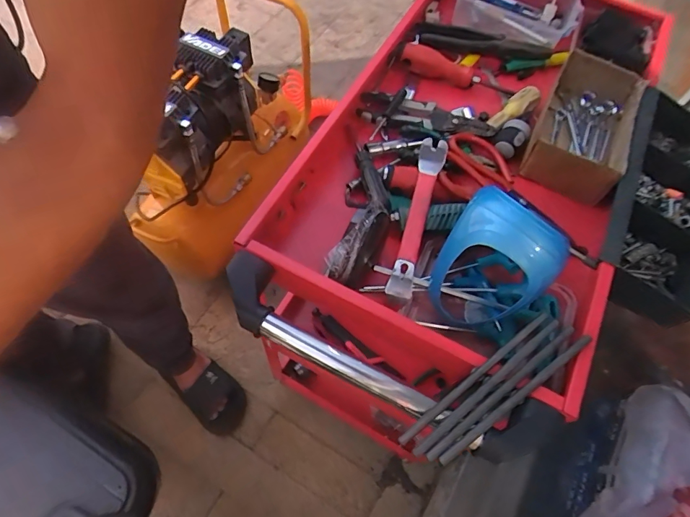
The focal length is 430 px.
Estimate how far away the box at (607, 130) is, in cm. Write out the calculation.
Edges: (617, 65), (560, 194)
Real span ≈ 19.1 cm
Span in pixels = √((617 - 560)² + (194 - 65)²) = 141 px
Depth = focal length · real span / span in pixels = 430 · 19.1 / 141 = 58.2 cm
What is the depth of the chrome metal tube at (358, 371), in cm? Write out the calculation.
Edges: (262, 322), (427, 411)
Real span ≈ 16.5 cm
Span in pixels = √((427 - 262)² + (411 - 322)²) = 187 px
Depth = focal length · real span / span in pixels = 430 · 16.5 / 187 = 37.9 cm
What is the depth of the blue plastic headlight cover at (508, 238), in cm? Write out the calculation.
Edges: (533, 209), (453, 324)
Real span ≈ 14.5 cm
Span in pixels = √((533 - 453)² + (324 - 209)²) = 140 px
Depth = focal length · real span / span in pixels = 430 · 14.5 / 140 = 44.5 cm
